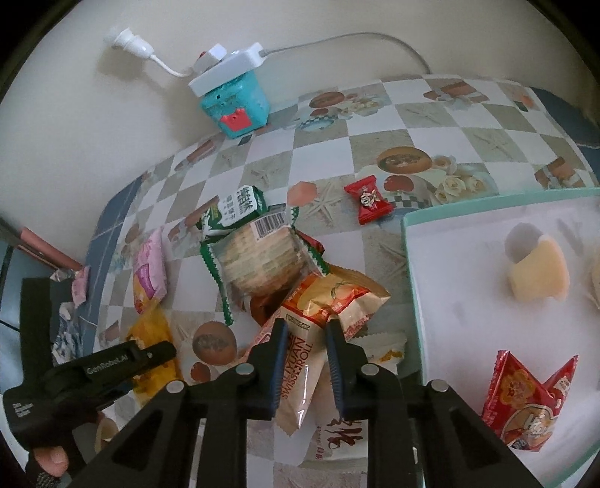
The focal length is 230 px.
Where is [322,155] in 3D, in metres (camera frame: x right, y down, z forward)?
(0.019, -0.114, 0.222)

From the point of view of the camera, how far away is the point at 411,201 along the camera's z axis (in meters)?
0.168

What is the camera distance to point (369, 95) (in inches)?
9.60

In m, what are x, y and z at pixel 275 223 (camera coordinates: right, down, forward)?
(-0.018, -0.026, 0.147)

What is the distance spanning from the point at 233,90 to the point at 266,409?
1.079ft

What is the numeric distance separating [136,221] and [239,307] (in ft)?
1.127

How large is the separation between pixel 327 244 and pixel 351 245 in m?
0.020

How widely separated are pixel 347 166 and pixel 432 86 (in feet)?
0.683

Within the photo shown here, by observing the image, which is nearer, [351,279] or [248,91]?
[351,279]

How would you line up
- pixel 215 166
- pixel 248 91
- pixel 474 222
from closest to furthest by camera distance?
1. pixel 474 222
2. pixel 248 91
3. pixel 215 166

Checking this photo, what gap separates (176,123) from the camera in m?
0.333

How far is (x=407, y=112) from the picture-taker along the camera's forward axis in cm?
20.9

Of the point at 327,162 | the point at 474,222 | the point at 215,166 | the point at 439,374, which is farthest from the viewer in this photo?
the point at 215,166

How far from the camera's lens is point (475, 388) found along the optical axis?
0.325ft

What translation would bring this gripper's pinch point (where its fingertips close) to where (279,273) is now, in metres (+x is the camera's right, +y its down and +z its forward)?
(-0.016, -0.031, 0.008)

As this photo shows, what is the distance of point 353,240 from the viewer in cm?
17.3

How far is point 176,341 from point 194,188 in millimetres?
212

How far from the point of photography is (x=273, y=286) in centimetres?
14.0

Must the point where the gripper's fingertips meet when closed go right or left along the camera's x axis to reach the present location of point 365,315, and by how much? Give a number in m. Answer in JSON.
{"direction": "right", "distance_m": 0.032}

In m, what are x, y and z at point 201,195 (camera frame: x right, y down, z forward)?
(-0.135, -0.091, 0.274)

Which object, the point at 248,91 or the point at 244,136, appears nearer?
the point at 248,91

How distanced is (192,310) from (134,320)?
0.121 m

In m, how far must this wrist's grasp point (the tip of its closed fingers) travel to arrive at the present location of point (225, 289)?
0.060

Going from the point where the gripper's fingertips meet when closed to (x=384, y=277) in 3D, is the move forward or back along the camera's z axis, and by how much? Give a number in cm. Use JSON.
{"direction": "forward", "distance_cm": 2.5}

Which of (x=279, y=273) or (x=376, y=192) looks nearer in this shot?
(x=279, y=273)

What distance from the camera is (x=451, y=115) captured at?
0.187m

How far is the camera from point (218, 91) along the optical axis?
233 millimetres
